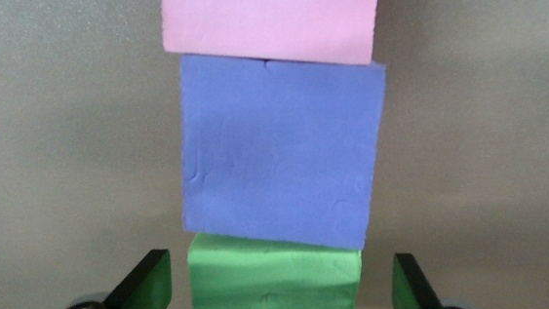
Question: Up-down offset from the TCP line to the purple block at (280, 134), per the wrist camera (inches)? Format: JSON Count down as positive.
Answer: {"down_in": -2.6}

Question: Depth of the green block at (271, 299) from the viewer (inches)? Format: JSON
Answer: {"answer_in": 5.1}

